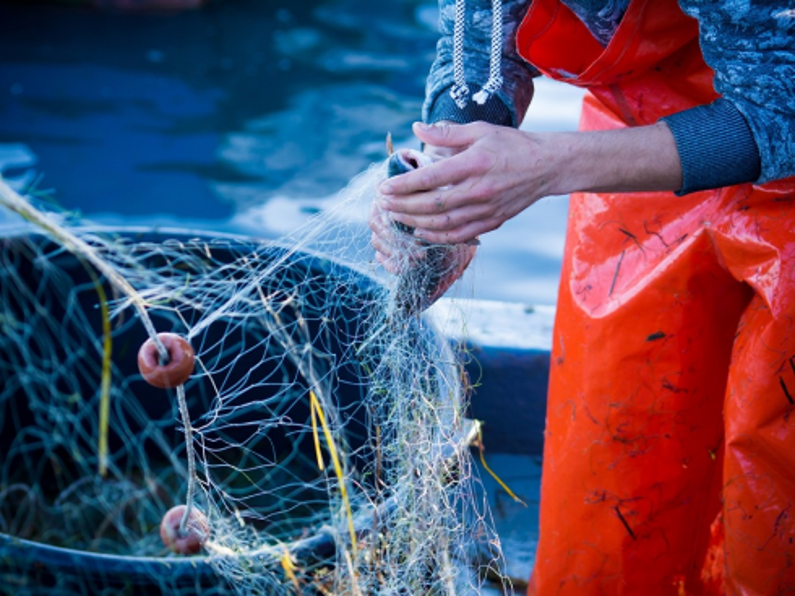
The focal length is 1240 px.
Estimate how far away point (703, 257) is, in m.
1.370
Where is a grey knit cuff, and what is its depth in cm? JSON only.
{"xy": [714, 146], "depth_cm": 122.0}
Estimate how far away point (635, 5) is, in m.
1.294
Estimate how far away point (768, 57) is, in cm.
118.1
